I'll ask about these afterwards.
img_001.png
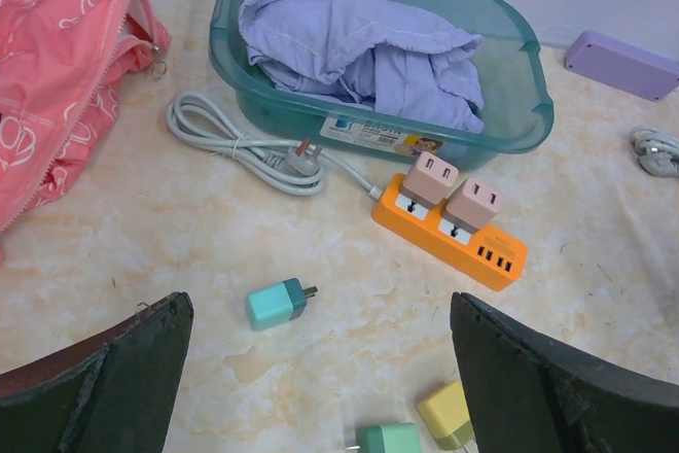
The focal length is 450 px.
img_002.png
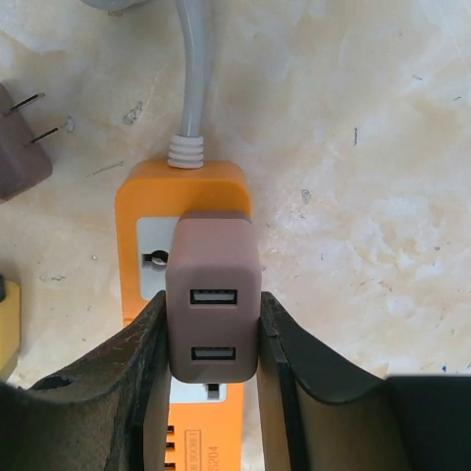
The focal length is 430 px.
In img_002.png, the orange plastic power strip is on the left.
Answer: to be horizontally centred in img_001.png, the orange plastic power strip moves left.
